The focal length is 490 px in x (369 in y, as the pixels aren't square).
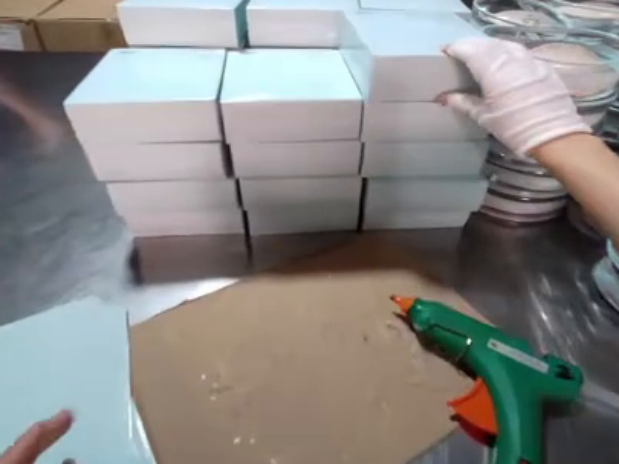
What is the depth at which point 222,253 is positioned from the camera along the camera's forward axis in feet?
2.065

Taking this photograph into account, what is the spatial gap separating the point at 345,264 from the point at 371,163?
6.51 inches

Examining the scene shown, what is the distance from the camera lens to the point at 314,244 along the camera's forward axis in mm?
605

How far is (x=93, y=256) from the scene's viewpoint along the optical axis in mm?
597

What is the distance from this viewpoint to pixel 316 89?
410mm

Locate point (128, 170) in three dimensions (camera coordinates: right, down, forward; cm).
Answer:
(-17.8, -8.0, 48.5)

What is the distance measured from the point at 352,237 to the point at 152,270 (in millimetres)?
247

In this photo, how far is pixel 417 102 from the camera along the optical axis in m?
0.414

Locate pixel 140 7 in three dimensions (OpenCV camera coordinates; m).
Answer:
(-0.178, -0.301, 0.447)

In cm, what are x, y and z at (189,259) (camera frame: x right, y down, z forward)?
(-14.3, 3.9, 63.4)

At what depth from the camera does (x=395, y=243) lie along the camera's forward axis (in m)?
0.606

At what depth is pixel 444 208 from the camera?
0.554m

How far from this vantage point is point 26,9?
1257mm

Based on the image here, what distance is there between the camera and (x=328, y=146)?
46.3 cm
